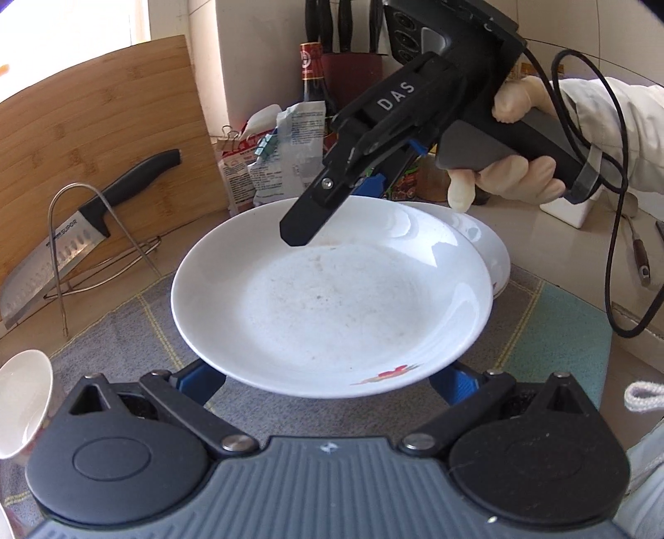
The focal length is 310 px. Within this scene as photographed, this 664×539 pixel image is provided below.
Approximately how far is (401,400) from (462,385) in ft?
0.37

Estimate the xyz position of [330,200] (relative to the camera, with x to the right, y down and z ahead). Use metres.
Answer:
(0.000, -0.037, 0.143)

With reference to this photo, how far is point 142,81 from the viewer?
10.30 inches

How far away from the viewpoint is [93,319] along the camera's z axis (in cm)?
27.5

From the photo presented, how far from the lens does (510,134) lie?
150 mm

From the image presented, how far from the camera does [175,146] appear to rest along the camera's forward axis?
0.996 feet

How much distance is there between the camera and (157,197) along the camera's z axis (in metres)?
0.30

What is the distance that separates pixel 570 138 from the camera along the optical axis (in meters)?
0.13

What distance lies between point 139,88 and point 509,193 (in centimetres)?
38.8

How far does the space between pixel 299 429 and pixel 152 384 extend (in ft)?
0.43

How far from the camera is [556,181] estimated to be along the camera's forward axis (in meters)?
0.15

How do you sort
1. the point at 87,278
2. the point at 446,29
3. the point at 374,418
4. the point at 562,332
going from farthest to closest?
1. the point at 87,278
2. the point at 562,332
3. the point at 374,418
4. the point at 446,29

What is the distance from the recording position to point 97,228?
0.26m

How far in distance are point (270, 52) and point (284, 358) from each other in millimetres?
487

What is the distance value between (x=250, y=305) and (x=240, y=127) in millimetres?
378

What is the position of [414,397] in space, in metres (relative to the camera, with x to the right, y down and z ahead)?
(0.061, 0.085, 0.203)

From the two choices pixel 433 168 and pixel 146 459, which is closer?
pixel 146 459

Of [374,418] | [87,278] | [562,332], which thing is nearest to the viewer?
[374,418]

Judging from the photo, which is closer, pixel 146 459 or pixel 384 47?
pixel 146 459

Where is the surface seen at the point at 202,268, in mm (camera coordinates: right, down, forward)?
(-72, -5, 166)

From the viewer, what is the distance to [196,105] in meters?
0.31

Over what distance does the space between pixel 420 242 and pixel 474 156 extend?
66mm

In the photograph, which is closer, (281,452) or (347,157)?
(281,452)
